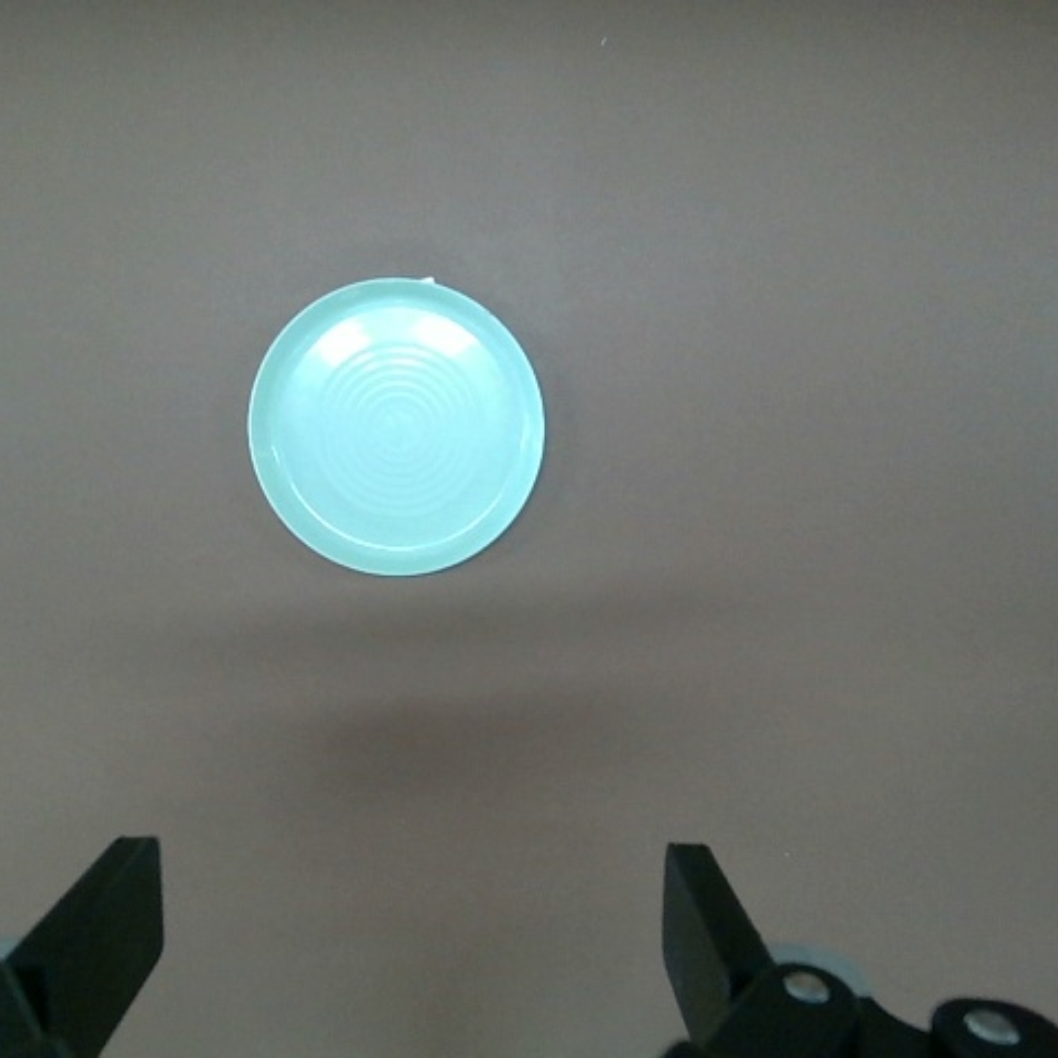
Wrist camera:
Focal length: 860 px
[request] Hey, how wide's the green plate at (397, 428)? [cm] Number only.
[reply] 18.6
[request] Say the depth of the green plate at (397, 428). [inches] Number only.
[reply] 21.3
